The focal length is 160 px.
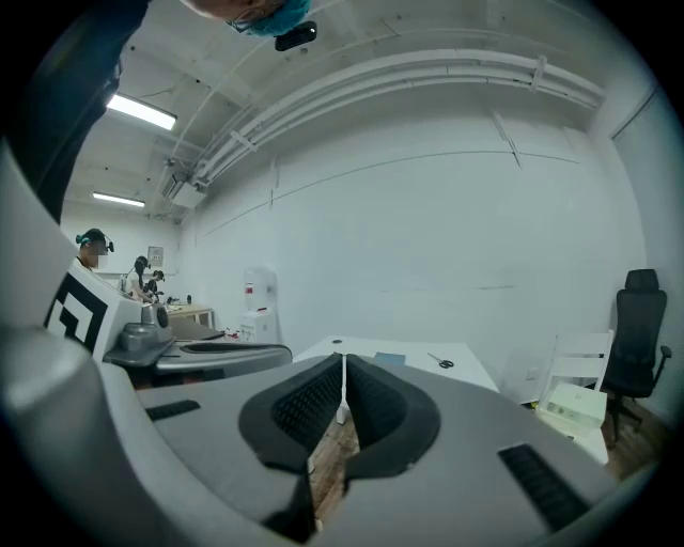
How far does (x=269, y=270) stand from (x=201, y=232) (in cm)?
257.9

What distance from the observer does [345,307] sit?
134.2cm

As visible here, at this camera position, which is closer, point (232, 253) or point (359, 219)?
point (359, 219)

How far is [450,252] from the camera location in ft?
3.34

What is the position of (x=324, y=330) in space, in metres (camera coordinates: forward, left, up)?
(1.426, 0.176, -0.518)

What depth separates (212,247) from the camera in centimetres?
242.3

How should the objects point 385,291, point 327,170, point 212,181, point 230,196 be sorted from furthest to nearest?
point 230,196 → point 212,181 → point 327,170 → point 385,291

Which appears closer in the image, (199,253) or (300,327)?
(300,327)

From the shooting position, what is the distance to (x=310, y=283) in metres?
1.50

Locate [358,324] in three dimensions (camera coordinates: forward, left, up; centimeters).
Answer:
(129.0, -12.2, -41.3)

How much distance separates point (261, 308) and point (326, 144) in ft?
6.17

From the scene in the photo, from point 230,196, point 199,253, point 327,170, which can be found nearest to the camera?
point 327,170

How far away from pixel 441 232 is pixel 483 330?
30.28 inches

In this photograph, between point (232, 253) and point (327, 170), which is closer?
point (327, 170)

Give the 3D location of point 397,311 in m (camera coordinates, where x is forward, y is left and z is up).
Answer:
(1.168, -0.402, -0.282)

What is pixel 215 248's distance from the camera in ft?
7.74

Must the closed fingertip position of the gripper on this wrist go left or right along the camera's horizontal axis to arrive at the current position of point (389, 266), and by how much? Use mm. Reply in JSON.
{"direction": "right", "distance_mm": 355}

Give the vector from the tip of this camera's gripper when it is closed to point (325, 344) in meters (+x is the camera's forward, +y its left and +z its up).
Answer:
(0.868, 0.109, -0.395)

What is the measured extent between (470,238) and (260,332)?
1983 millimetres

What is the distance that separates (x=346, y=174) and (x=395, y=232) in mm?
725

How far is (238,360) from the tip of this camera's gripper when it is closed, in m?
0.07

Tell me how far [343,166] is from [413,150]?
64.4cm

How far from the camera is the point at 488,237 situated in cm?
89.7

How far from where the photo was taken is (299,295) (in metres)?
1.55

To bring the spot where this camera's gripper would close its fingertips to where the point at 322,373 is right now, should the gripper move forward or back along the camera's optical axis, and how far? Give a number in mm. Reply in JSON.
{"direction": "back", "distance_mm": 24}

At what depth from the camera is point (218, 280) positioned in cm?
227.3

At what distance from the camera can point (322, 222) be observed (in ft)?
4.76
